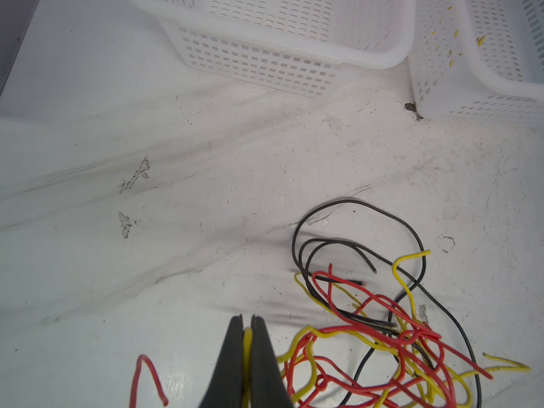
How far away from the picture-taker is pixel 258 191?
27.1 centimetres

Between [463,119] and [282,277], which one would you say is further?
[463,119]

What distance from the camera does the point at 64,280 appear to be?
213 mm

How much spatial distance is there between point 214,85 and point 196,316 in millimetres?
258

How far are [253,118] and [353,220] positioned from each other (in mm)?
170

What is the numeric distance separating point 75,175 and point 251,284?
0.742 feet

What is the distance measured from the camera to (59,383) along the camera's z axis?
0.195 meters

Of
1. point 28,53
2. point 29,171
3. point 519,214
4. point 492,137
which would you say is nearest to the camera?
point 29,171

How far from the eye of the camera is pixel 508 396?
0.274 meters

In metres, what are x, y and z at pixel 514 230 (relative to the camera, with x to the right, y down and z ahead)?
(0.301, 0.031, 0.323)

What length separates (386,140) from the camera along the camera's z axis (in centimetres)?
31.9

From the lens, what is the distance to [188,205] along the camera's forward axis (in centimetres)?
25.2

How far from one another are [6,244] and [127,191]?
0.416ft

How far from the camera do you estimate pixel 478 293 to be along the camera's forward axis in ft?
0.965

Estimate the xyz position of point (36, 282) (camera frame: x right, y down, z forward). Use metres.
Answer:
(-0.236, 0.074, 0.207)

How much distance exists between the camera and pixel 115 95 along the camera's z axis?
0.264 m

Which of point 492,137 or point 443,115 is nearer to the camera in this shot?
point 443,115

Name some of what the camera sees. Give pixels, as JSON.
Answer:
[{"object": "yellow cable", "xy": [248, 339]}]
